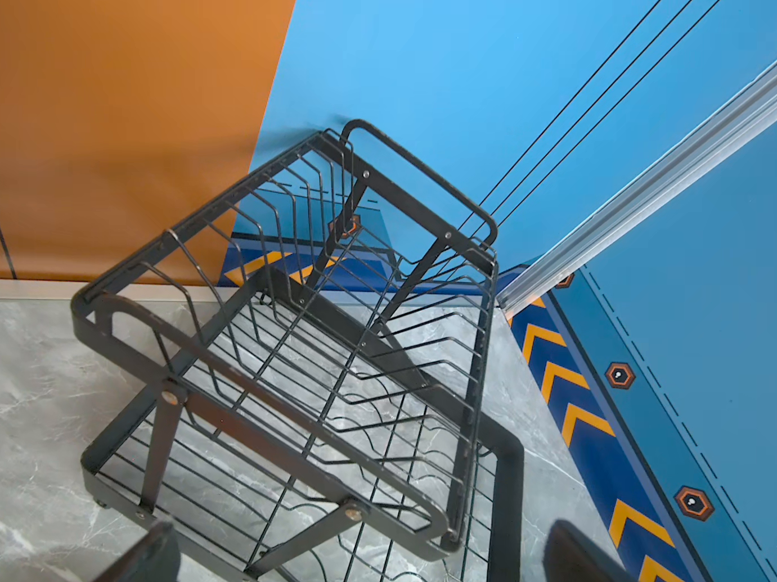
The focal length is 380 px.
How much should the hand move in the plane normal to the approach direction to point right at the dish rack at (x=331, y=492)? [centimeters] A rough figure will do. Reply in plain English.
In the end effector's frame, pointing the fingers straight at the dish rack at (x=331, y=492) calls for a shift of 2 centimeters left and 6 centimeters down.
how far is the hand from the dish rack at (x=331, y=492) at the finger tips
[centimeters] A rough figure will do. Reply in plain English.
Measured at the fingertips, my distance to the dish rack at (x=331, y=492) is 9 centimeters.
